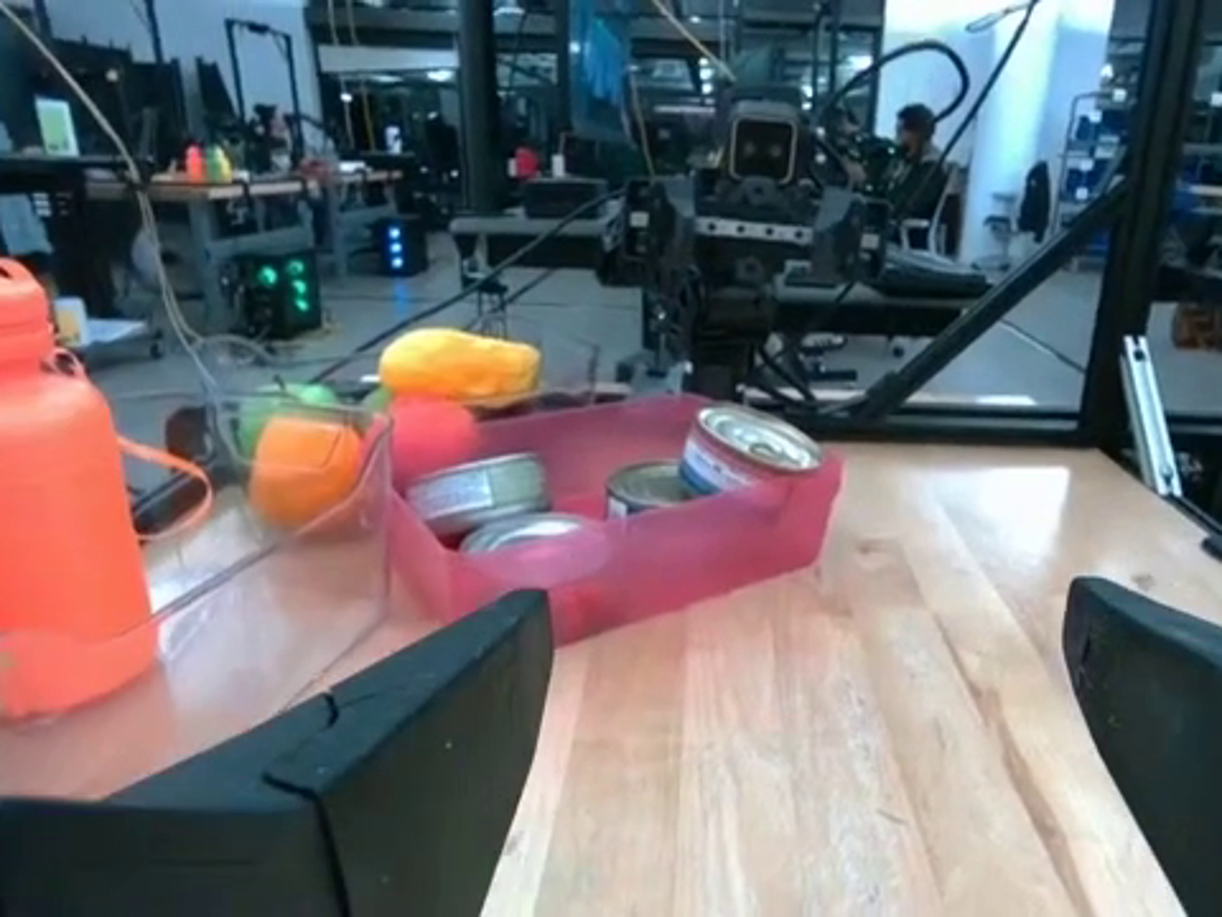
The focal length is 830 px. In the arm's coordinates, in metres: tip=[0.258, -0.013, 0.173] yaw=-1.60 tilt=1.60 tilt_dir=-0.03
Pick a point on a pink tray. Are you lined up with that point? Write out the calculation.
Pink tray: at (637, 564)
Spot straight below the gripper: below the picture
Offset right in the picture: about -0.053 m
Offset up in the picture: about 0.299 m
Picture right, in the arm's axes = (cos(yaw), sin(yaw)) = (cos(-1.60), sin(-1.60)) = (-0.029, -1.000)
Picture up, in the arm's axes = (-sin(yaw), cos(yaw)) = (1.000, -0.029)
Move = offset right * picture right + offset up * picture up = -0.053 * (-0.029, -1.000) + 0.299 * (1.000, -0.029) = (0.301, 0.044) m
Target = tip + move = (0.258, -0.013) + (0.301, 0.044) = (0.559, 0.031) m
Distance to move = sqrt(0.301^2 + 0.044^2) = 0.304 m
Lined up (within 0.02 m)? 0.304 >= 0.02, so no
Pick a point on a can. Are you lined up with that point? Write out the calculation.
Can: at (747, 449)
Spot straight below the gripper: below the picture
Offset right in the picture: about 0.004 m
Offset up in the picture: about 0.365 m
Picture right, in the arm's axes = (cos(yaw), sin(yaw)) = (cos(-1.60), sin(-1.60)) = (-0.029, -1.000)
Picture up, in the arm's axes = (-sin(yaw), cos(yaw)) = (1.000, -0.029)
Move = offset right * picture right + offset up * picture up = 0.004 * (-0.029, -1.000) + 0.365 * (1.000, -0.029) = (0.365, -0.015) m
Target = tip + move = (0.258, -0.013) + (0.365, -0.015) = (0.623, -0.028) m
Distance to move = sqrt(0.365^2 + (-0.015)^2) = 0.365 m
Lined up (within 0.02 m)? 0.365 >= 0.02, so no
